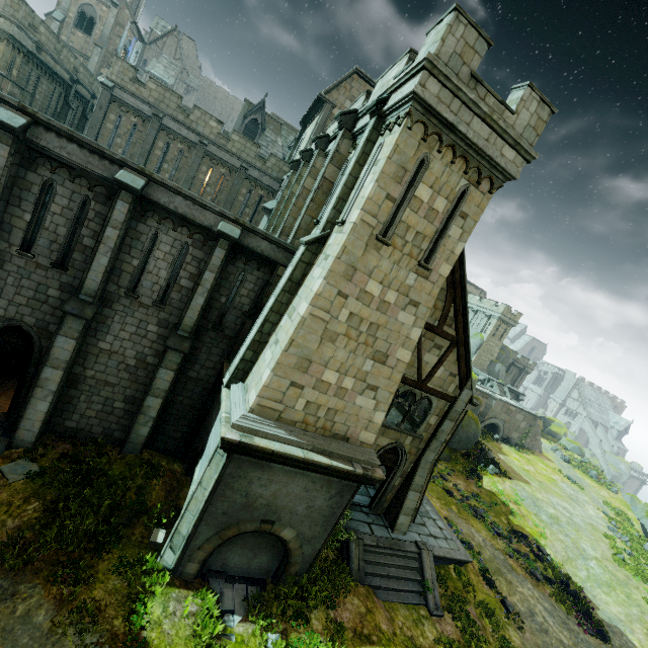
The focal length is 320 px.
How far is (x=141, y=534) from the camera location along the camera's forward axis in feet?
32.8

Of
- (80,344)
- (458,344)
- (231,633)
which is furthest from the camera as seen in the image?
(458,344)

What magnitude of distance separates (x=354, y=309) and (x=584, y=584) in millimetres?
26286

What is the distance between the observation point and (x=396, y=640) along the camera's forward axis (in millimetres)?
10844

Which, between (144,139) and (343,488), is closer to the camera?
(343,488)

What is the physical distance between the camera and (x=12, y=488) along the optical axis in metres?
9.59

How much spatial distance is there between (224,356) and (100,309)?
4.60 metres

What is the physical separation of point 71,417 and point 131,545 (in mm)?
5359

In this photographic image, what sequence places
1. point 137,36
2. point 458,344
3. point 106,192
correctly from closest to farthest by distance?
point 106,192 → point 458,344 → point 137,36

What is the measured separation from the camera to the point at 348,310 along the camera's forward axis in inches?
366

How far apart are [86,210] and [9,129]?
251cm

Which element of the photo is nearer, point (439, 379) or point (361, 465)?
point (361, 465)

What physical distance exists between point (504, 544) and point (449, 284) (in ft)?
61.4

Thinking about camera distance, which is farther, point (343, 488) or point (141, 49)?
point (141, 49)

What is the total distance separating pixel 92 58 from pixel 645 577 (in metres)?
70.2

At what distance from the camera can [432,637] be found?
11961 millimetres

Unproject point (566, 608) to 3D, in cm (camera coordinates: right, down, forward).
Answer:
(1295, 1516, 1730)

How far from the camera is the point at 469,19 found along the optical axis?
775cm

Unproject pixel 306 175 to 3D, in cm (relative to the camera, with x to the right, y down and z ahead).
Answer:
(-84, -702, 1534)

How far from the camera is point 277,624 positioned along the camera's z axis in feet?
31.7

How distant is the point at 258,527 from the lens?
32.0ft

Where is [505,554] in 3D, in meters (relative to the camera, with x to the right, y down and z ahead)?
(10.96, 13.89, 19.53)

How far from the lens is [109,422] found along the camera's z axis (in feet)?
40.9
